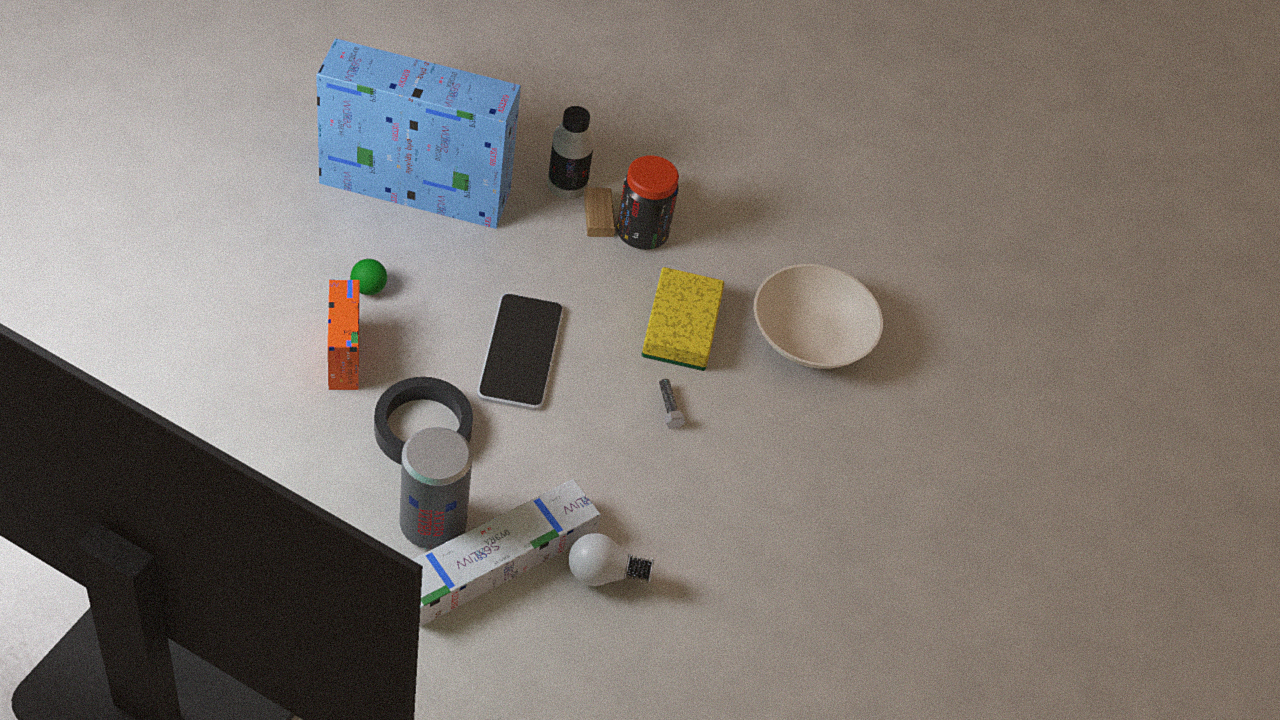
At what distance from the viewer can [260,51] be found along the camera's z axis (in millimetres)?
2127

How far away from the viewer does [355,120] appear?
191.6cm

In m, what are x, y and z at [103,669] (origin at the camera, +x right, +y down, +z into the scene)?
(-0.485, 0.280, 1.601)

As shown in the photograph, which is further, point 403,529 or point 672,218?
point 672,218

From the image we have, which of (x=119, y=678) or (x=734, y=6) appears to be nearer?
(x=119, y=678)

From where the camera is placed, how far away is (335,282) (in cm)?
182.9

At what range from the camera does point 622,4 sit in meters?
2.261

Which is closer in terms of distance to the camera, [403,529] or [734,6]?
[403,529]

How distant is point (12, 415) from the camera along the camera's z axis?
52.50 inches

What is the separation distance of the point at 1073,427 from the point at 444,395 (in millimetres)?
683

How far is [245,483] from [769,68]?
1.188m

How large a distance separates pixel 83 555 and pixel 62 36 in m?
0.935

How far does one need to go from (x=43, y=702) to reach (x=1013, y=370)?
3.495 ft

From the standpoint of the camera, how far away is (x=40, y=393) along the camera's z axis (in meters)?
1.281

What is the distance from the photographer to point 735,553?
69.85 inches

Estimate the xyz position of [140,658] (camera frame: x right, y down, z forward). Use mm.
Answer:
(-414, 247, 1467)

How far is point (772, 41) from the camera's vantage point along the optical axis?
88.73 inches
